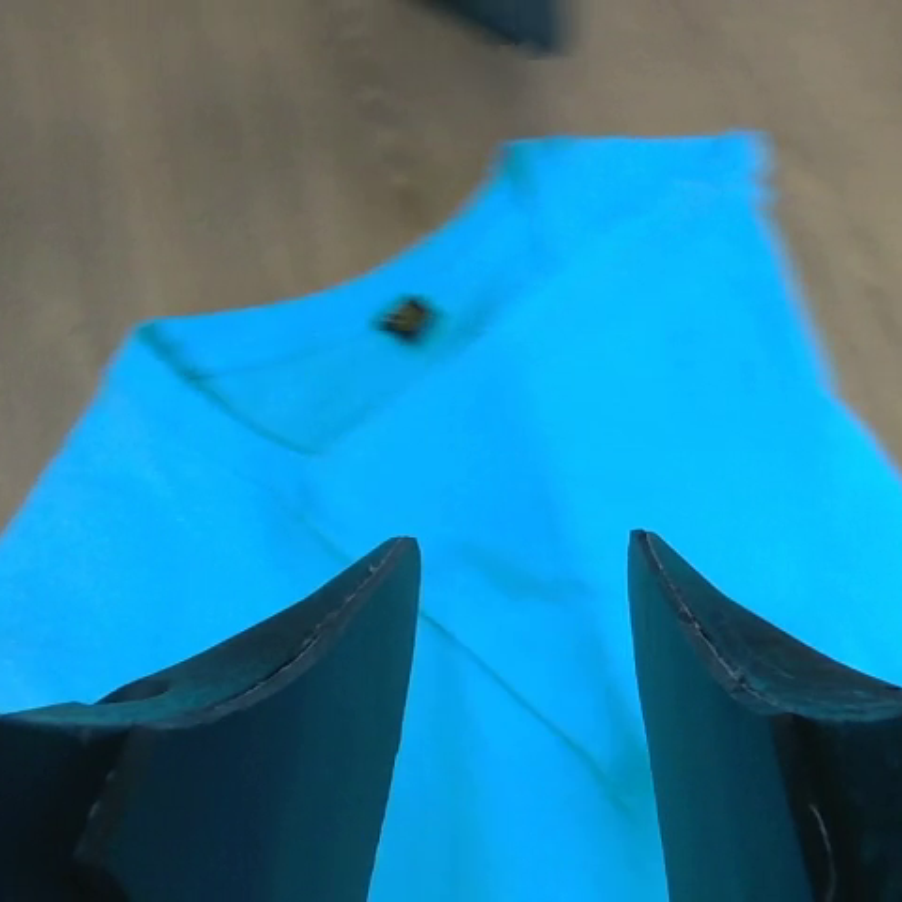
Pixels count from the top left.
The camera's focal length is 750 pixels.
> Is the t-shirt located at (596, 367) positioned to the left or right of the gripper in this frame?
Right.
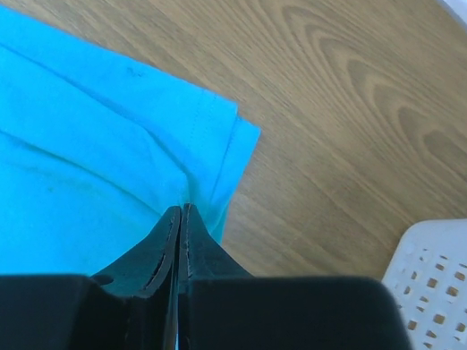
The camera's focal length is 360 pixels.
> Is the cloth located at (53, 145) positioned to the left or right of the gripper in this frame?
Left.
